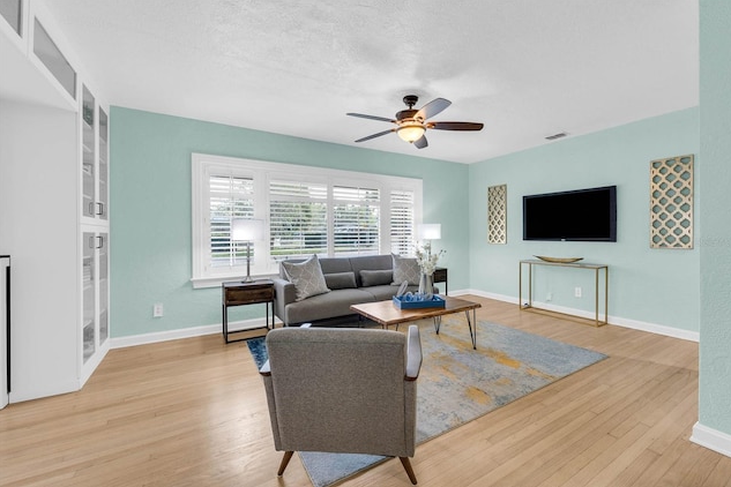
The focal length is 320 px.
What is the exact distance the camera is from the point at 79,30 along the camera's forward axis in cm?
221

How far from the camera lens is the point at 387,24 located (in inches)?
83.3

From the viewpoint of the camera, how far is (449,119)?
3.88 m

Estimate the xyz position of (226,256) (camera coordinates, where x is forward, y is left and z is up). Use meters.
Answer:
(4.03, 1.72, -0.16)

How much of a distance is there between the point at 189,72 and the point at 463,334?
3791 millimetres

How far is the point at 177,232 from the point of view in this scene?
12.3ft

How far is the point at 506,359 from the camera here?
305 cm

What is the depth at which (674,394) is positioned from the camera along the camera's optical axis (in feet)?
7.80

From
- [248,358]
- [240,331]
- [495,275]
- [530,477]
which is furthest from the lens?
[495,275]

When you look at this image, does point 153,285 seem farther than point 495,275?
No

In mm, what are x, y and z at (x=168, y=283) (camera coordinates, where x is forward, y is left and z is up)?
(3718, 2258, -454)

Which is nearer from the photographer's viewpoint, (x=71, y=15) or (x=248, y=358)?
(x=71, y=15)

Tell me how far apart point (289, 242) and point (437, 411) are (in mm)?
2972

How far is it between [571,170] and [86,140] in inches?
225

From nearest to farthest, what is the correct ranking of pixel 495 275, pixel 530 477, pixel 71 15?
pixel 530 477
pixel 71 15
pixel 495 275

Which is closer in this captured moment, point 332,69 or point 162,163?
point 332,69

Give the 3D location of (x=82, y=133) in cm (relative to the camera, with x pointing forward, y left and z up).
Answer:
(262, 228, 89)

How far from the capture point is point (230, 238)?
13.1 ft

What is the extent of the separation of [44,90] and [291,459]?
2.83 meters

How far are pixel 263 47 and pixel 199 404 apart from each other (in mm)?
2627

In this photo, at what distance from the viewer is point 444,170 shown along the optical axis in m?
6.03

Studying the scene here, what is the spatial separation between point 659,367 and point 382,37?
11.8 feet

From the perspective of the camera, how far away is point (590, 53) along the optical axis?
8.09 ft
